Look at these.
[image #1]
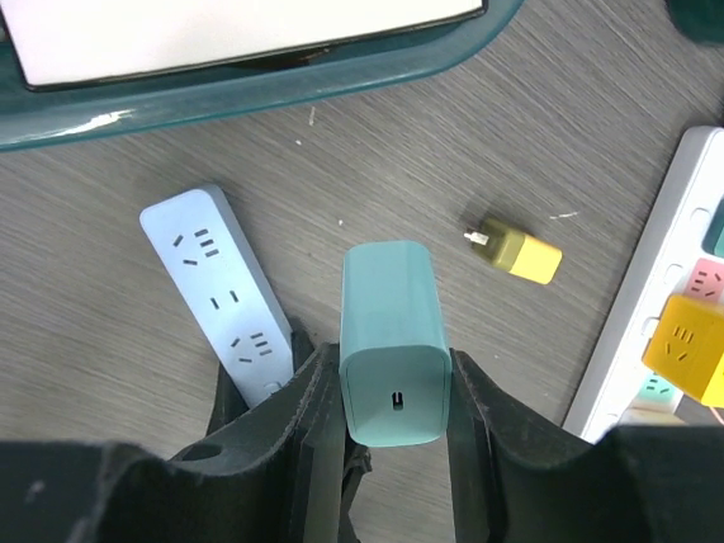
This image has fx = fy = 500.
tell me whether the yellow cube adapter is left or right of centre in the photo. right
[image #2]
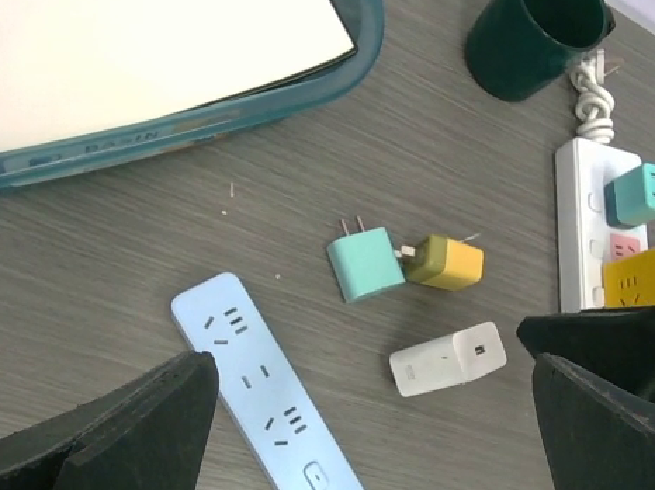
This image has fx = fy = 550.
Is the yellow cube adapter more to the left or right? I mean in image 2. right
